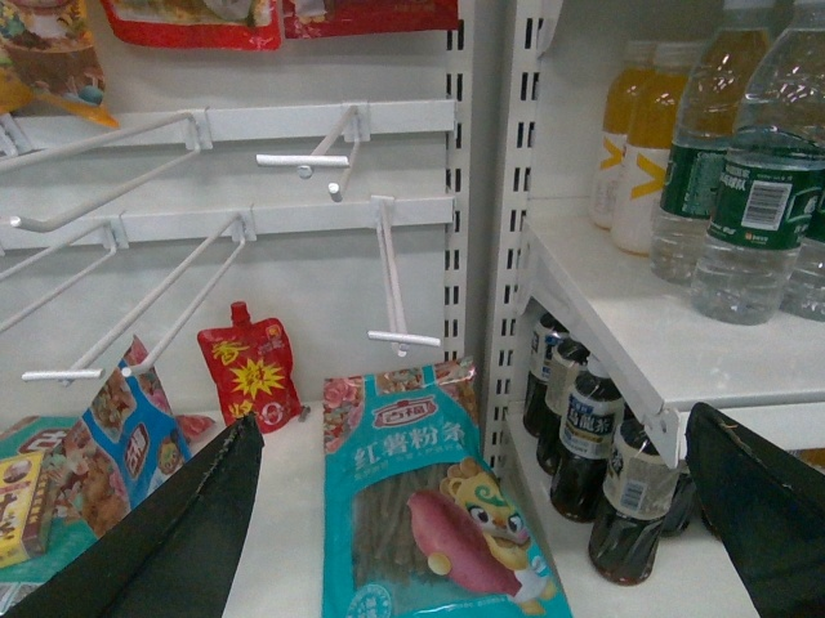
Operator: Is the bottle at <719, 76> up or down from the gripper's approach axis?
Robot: Up
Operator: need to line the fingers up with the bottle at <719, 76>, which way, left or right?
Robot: Right
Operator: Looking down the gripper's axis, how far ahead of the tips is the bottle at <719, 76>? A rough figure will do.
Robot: About 34cm
